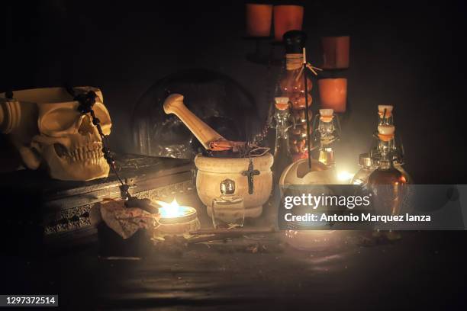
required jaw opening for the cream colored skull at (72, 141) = 0.11 metres.
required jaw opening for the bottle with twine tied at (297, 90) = 0.05 metres.
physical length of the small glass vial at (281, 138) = 0.13 metres.
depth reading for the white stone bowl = 1.28 metres.
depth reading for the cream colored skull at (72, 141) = 1.27 metres.
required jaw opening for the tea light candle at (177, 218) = 0.05 metres.
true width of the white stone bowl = 0.11 metres.
